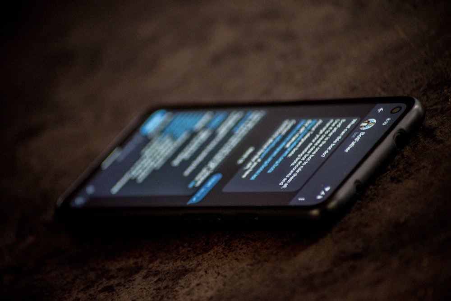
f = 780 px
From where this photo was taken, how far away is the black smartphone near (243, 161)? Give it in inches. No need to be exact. 13 in
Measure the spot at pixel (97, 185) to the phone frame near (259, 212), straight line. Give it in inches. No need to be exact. 3 in
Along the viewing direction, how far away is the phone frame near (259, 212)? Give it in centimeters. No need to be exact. 31 cm
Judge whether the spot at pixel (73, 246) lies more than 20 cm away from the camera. yes
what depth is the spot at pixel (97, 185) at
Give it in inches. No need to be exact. 14 in
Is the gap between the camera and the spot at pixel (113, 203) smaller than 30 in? yes
